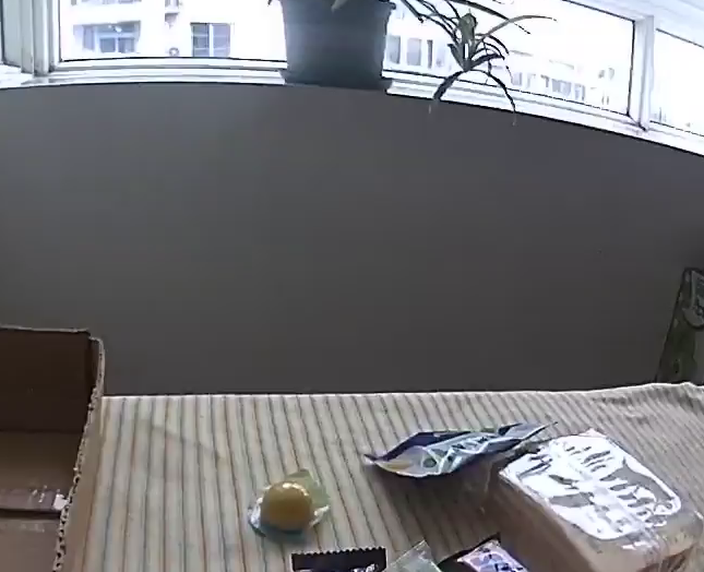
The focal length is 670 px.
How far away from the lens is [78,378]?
1.141 ft

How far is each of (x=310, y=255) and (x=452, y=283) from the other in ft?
0.68

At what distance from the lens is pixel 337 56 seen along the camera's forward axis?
0.80m

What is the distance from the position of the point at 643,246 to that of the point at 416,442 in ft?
2.59

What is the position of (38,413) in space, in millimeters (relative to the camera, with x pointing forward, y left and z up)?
(346, 176, -70)

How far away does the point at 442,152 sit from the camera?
86.4 centimetres

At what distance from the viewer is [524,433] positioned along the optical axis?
36.3 cm

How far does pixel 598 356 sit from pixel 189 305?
2.131 ft

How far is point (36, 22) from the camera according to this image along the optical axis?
127.2cm

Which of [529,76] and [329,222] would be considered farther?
[529,76]

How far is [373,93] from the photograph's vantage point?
817 millimetres

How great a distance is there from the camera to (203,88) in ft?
2.48

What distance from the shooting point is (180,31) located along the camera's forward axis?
1459mm

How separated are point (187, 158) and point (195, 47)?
2.728 feet

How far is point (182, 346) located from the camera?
2.771ft

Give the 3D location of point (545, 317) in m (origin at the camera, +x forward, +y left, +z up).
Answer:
(0.988, -0.293, -0.036)

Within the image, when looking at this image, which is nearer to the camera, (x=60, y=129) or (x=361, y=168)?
(x=60, y=129)

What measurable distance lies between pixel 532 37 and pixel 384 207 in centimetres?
109.9

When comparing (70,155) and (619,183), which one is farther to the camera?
(619,183)

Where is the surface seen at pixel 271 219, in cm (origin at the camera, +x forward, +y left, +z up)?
(82.7, 9.7, 8.1)

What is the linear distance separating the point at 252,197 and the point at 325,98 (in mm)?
152

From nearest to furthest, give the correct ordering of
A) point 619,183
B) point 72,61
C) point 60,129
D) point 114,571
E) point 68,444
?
point 114,571 < point 68,444 < point 60,129 < point 619,183 < point 72,61

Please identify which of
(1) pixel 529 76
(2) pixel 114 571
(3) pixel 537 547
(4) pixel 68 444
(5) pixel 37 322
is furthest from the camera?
(1) pixel 529 76
